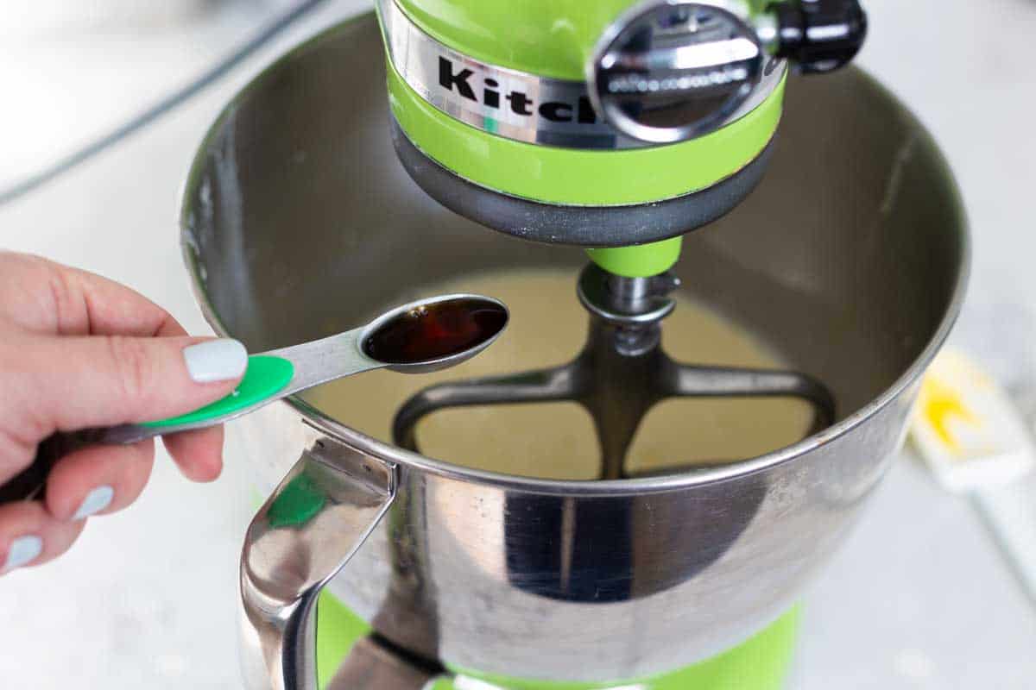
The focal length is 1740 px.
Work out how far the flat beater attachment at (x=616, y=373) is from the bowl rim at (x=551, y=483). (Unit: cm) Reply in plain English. Somewhere around 14.0 centimetres.
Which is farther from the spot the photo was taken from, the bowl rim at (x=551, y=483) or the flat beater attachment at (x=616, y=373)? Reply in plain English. The flat beater attachment sits farther back.
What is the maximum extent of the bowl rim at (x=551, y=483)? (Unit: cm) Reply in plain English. 18.8 centimetres.
